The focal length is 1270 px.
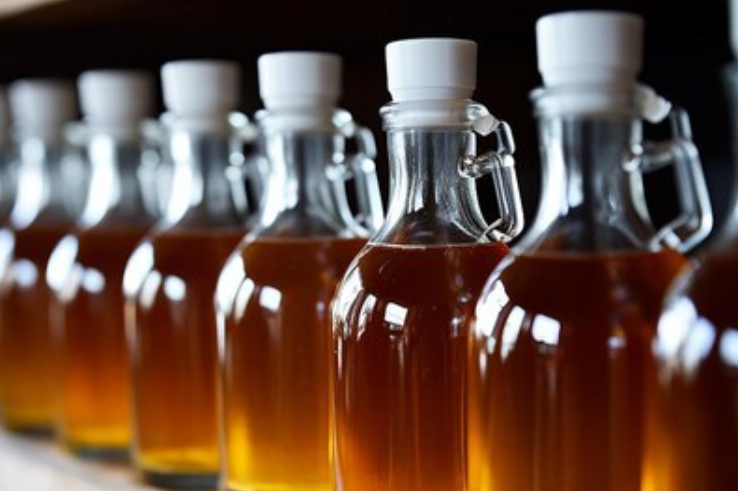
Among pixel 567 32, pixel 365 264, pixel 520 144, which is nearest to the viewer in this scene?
pixel 567 32

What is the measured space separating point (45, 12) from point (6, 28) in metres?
0.12

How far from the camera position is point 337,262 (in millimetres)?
583

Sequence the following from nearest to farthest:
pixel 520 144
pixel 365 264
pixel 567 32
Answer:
pixel 567 32 < pixel 365 264 < pixel 520 144

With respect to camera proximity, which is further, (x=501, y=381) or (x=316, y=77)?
(x=316, y=77)

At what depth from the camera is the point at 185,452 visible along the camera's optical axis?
0.65 m

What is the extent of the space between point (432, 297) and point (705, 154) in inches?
13.3

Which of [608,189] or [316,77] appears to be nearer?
[608,189]

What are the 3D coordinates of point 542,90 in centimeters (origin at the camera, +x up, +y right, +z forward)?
(5, 6, 45)

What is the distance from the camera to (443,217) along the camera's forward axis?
518 millimetres

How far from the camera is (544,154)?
1.53 ft

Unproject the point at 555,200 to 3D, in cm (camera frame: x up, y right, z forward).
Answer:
(2, 7, 46)

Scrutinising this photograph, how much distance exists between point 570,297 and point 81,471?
0.36 metres

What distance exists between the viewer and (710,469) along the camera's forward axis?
0.38 m

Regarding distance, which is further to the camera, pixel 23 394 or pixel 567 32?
pixel 23 394

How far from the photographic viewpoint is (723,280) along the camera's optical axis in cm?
38

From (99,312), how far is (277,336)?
0.63 feet

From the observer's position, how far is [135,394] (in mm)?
666

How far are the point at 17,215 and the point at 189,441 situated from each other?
0.30 m

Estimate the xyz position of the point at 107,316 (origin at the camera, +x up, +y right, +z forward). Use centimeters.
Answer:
(-4, -15, 73)

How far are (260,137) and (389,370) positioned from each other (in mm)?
196

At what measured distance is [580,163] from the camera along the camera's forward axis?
0.45 metres

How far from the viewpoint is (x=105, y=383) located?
731 millimetres
